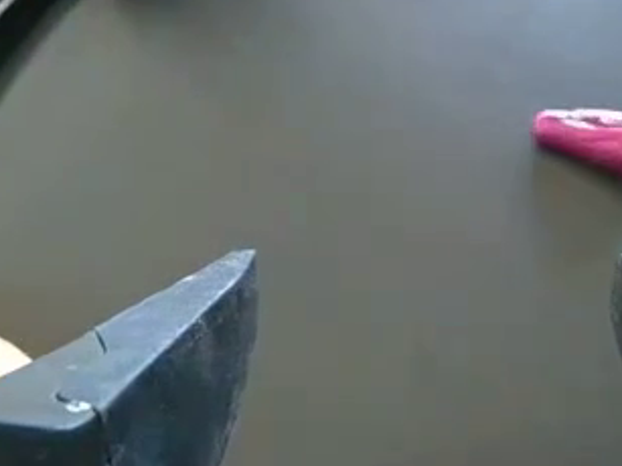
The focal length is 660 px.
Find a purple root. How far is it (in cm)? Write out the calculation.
Location: (610, 140)
Edge pixels: (607, 173), (612, 110)
Apparent size = √((612 − 607)² + (173 − 110)²) = 63 px
Actual size ≈ 2.5 cm
Depth = focal length × actual size / apparent size = 660 × 2.5 / 63 = 26.2 cm
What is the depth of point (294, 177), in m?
0.29
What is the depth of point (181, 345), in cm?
7.8
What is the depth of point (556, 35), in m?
0.30
